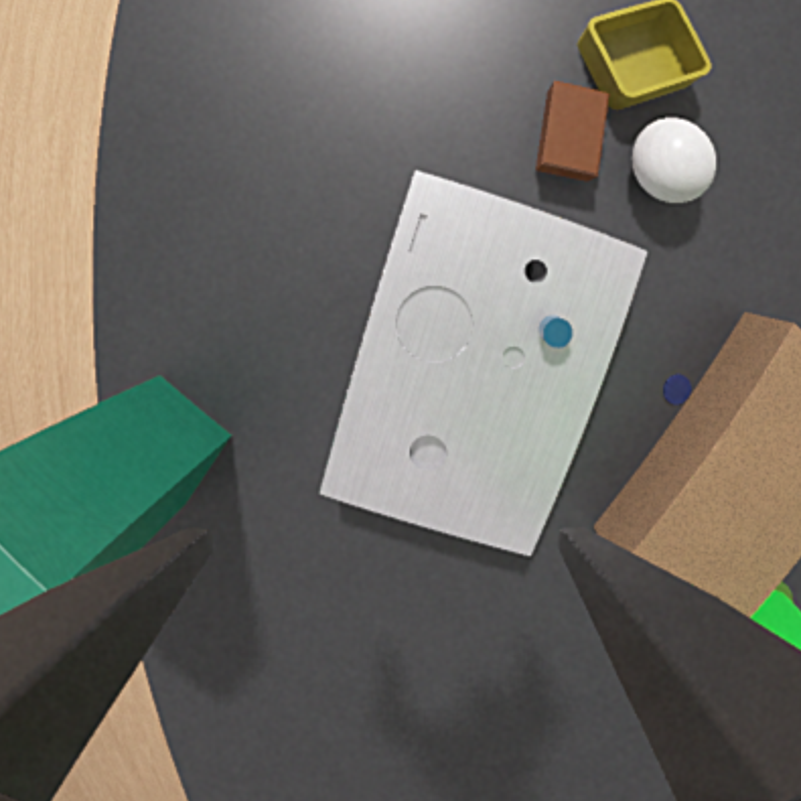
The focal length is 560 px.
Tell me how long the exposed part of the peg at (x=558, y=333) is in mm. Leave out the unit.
16

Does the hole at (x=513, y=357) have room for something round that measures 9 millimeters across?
yes

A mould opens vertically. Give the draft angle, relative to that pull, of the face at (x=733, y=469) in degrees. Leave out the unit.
90

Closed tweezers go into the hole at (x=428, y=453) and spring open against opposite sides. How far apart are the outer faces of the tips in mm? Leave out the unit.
23

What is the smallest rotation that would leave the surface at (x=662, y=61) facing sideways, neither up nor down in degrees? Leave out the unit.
90

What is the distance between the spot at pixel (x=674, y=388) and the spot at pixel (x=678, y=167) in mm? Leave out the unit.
161

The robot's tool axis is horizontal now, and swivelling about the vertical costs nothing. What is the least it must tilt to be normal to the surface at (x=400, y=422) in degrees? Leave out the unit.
90

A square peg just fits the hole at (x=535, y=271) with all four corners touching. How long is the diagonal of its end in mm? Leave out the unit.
14

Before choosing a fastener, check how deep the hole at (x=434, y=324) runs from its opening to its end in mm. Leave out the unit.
3

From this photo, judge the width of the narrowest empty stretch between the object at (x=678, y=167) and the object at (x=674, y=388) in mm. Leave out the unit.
124

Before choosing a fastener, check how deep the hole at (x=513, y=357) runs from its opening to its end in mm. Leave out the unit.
4

